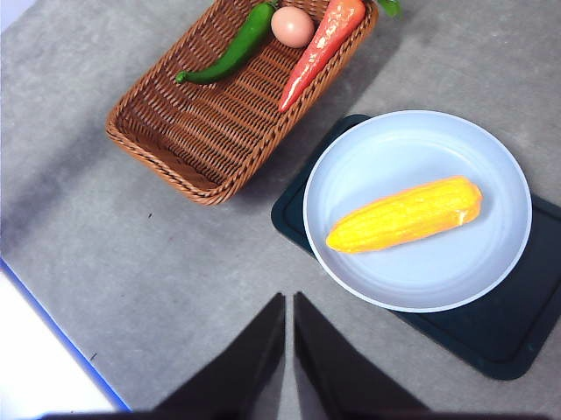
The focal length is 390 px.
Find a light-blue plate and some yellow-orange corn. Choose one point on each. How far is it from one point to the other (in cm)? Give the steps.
Light-blue plate: pixel (385, 148), depth ≈ 41.1 cm
Yellow-orange corn: pixel (407, 214), depth ≈ 34.0 cm
Offset across the image ≈ 6.8 cm
Depth offset = 41.1 - 34.0 = 7.1 cm
Total distance = √(offset across the image² + depth offset²) = √(6.8² + 7.1²) = 9.8 cm
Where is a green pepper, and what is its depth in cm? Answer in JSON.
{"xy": [230, 52], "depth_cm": 48.2}
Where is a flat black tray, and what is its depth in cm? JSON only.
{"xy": [517, 333], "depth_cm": 32.7}
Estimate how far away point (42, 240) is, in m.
0.478
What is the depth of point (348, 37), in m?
0.417
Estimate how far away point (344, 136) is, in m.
0.403
